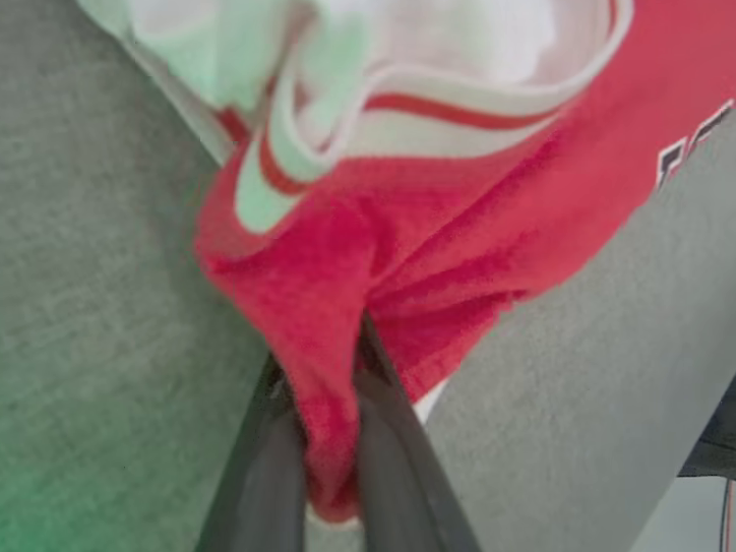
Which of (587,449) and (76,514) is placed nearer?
(76,514)

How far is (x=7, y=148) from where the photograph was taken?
7.7 cm

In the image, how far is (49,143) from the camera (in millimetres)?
81

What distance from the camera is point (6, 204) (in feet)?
0.255

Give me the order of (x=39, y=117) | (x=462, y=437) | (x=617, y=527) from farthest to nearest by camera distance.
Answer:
(x=617, y=527)
(x=462, y=437)
(x=39, y=117)

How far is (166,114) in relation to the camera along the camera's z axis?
9.2cm

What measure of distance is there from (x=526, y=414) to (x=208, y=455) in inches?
4.41

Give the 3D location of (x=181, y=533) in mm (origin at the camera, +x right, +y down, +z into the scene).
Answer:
(-37, 50, 98)

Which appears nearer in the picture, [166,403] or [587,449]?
[166,403]

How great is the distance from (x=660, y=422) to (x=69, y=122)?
256 mm

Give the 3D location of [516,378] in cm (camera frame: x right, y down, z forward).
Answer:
(4.8, 3.3, 16.9)

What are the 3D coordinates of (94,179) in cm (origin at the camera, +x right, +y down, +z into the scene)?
(-5.0, -1.7, 8.5)

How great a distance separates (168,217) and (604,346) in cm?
17.1

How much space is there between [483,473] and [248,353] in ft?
0.306

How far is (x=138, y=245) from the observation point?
9.0 centimetres

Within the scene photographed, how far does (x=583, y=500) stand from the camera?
0.202 meters

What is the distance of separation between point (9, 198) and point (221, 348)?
47 millimetres

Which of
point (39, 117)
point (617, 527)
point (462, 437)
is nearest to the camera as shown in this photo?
point (39, 117)

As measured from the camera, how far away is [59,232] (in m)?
0.082

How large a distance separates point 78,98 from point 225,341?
0.176ft

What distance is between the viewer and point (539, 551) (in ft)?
0.611

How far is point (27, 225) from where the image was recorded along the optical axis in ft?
0.261
